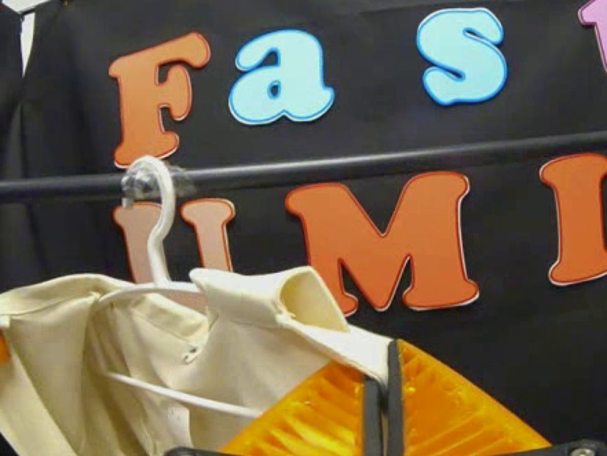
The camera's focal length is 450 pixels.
[request] Looking at this photo, what's the depth of the surface at (x=219, y=35)?
A. 75.7 inches
B. 38.6 inches
[reply] B
[request] Check if the surface at (x=333, y=261) is closer to camera than the rail seen at (x=318, y=168).
A. Yes
B. No
[reply] B
[request] Calculate the distance from the surface at (x=320, y=28) to the rail seen at (x=318, y=168).
A. 31.0 inches
B. 3.5 inches
C. 15.0 inches
D. 7.3 inches
[reply] A
